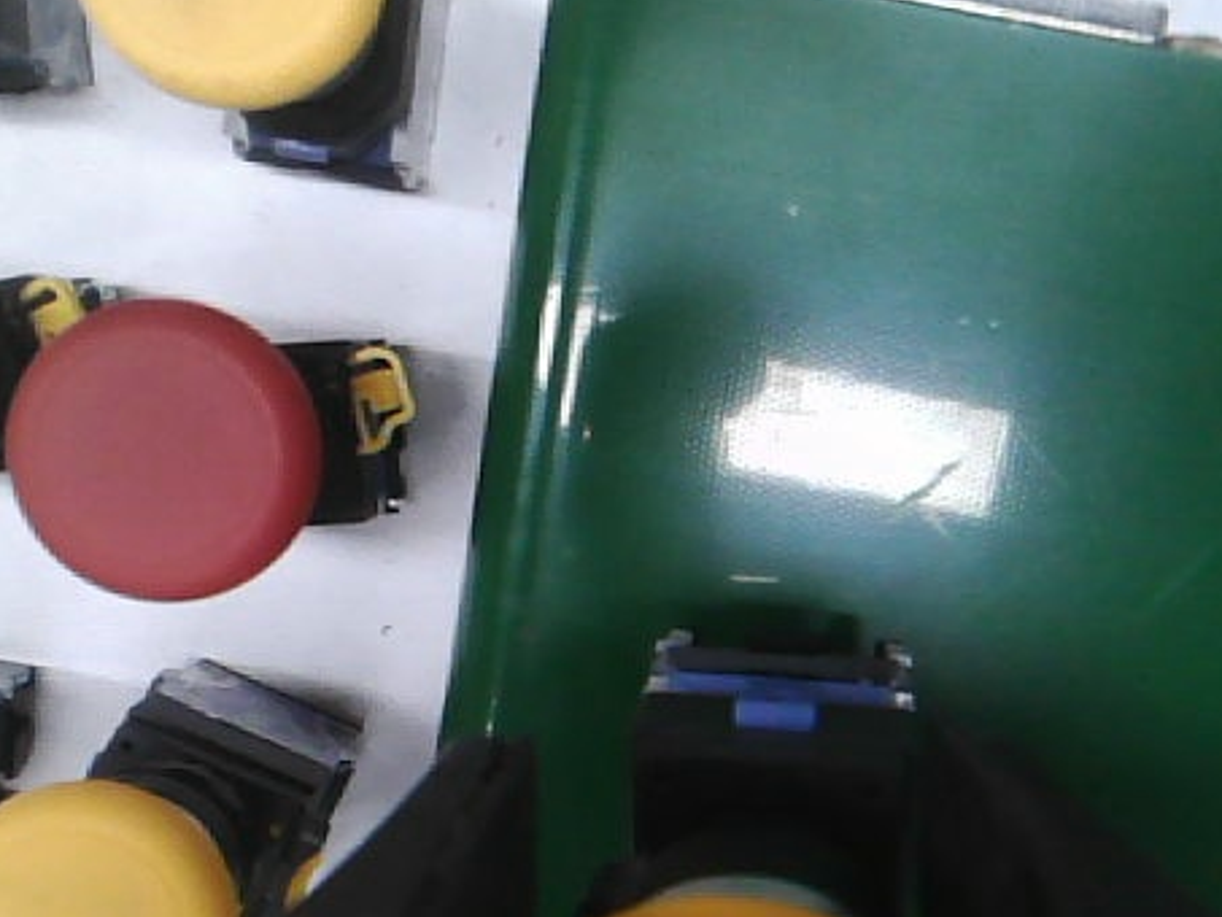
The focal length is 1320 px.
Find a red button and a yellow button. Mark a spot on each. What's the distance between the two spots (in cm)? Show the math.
Red button: at (163, 446), depth ≈ 16.4 cm
Yellow button: at (84, 907), depth ≈ 17.3 cm
Offset in the image plane ≈ 6.1 cm
Depth offset = 17.3 − 16.4 = 0.9 cm
Straight-line distance = √(offset in the image plane² + depth offset²) = √(6.1² + 0.9²) = 6.2 cm
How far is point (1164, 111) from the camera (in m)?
0.17
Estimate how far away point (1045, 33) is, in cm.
16.9
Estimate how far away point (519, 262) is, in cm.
17.5
